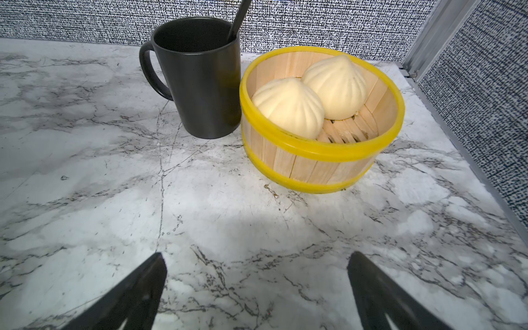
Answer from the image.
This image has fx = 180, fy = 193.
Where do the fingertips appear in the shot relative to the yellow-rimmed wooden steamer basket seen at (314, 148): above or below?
In the shot, the fingertips are below the yellow-rimmed wooden steamer basket seen at (314, 148).
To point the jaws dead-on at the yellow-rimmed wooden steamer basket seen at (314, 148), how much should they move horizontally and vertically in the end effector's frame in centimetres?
4.4 centimeters to the right and 3.1 centimeters up, roughly.
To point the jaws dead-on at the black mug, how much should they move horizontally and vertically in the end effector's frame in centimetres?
5.5 centimeters to the left and 7.4 centimeters up, roughly.
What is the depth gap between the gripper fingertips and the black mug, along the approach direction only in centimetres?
Estimated 12.1 centimeters.
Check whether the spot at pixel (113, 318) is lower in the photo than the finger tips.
Yes.
